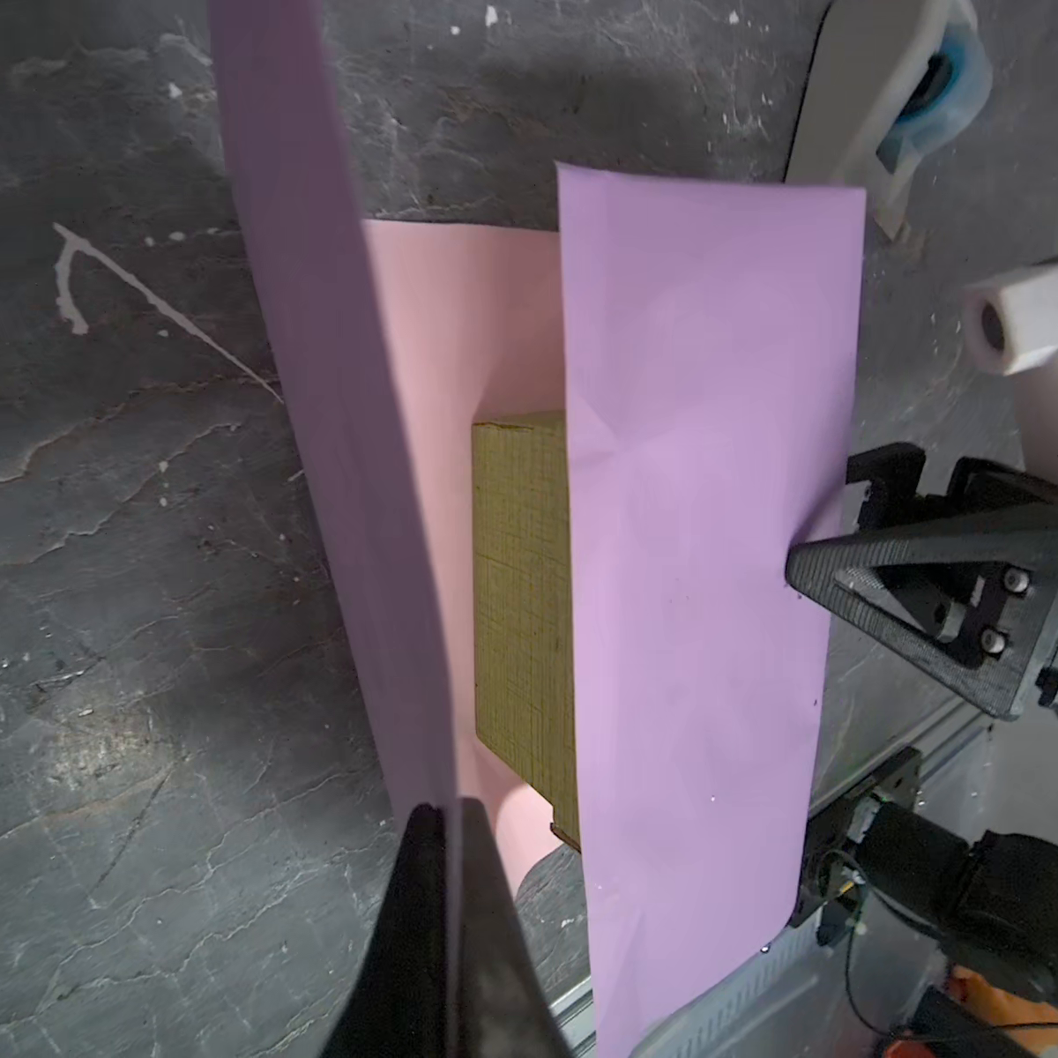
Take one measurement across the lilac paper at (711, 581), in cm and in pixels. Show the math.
True span ~ 26.1 cm
Edge pixels: (711, 183), (711, 985)
Span in the image = 985 - 183 = 802 px
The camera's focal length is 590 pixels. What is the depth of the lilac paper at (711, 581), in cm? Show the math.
Distance = focal length * true span / span in the image = 590 * 26.1 / 802 = 19.2 cm
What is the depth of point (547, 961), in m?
0.30
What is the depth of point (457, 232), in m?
0.21
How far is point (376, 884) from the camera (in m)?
0.24
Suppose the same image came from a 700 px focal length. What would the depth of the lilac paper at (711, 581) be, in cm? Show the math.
Distance = focal length * true span / span in the image = 700 * 26.1 / 802 = 22.8 cm
